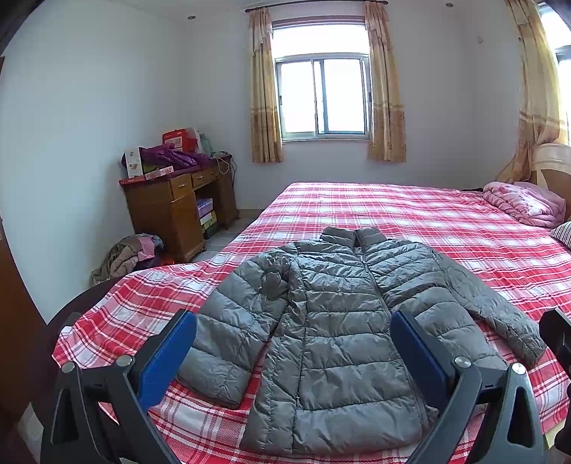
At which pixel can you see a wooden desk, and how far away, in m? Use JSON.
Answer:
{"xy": [176, 209], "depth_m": 1.637}

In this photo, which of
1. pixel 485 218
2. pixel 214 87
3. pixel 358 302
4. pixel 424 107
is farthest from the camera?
pixel 214 87

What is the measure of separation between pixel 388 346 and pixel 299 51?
270.2 centimetres

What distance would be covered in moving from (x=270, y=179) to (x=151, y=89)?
5.448ft

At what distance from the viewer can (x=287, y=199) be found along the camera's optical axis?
128.5 centimetres

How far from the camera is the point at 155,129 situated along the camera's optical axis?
6.308 feet

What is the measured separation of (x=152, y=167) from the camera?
5.326ft

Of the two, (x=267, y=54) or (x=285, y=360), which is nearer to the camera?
(x=285, y=360)

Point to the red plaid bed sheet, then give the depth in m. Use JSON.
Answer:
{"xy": [461, 224], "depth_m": 0.814}

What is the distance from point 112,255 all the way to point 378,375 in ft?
6.022

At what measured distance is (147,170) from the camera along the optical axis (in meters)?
1.626

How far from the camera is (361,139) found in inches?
85.47

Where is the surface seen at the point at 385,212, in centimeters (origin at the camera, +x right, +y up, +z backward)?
(45.2, 9.3, -99.4)

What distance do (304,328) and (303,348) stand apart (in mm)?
43

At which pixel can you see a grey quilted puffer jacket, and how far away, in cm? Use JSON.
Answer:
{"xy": [338, 292], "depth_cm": 46.4}

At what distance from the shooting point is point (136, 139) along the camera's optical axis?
1.692m

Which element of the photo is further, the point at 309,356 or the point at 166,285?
the point at 166,285

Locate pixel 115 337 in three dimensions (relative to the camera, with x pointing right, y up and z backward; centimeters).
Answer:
(-38.2, -22.8, -38.0)

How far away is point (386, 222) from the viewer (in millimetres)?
878

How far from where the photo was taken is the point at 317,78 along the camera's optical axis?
2074 mm
